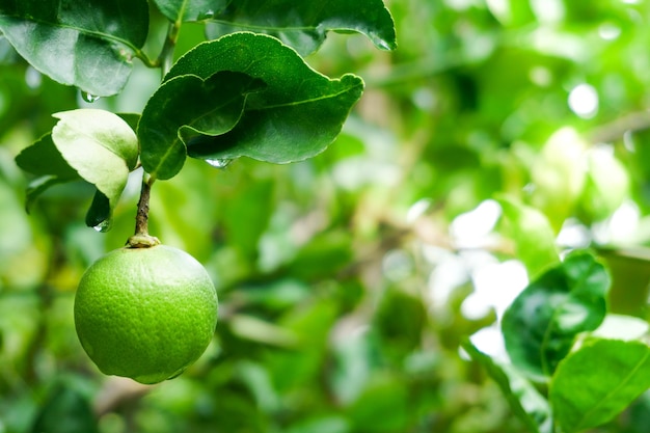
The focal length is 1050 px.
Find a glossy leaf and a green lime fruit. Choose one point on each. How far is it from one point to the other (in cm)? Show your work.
Glossy leaf: pixel (275, 107), depth ≈ 36.3 cm
Green lime fruit: pixel (145, 313), depth ≈ 34.9 cm
Gap in the image plane ≈ 8.2 cm
Depth gap = 36.3 − 34.9 = 1.4 cm
Straight-line distance = √(gap in the image plane² + depth gap²) = √(8.2² + 1.4²) = 8.3 cm
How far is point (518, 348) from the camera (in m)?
0.453
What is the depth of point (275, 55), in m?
0.349
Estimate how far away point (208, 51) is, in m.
0.351
